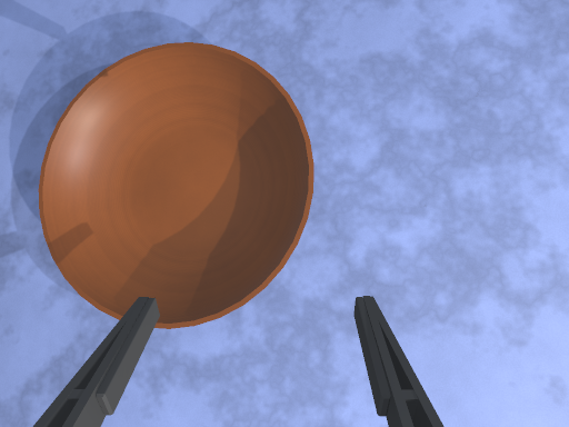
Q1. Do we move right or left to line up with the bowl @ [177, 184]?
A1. Easy: left.

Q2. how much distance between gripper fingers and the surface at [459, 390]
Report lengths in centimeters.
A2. Looks like 18 cm.

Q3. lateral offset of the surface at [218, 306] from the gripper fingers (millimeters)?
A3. From here, 32 mm to the left.

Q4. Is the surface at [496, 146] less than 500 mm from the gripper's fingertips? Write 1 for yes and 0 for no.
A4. 1

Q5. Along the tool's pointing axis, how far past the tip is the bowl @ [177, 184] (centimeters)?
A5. About 15 cm along the axis.

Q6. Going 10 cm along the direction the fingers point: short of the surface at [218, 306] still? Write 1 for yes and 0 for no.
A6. 0

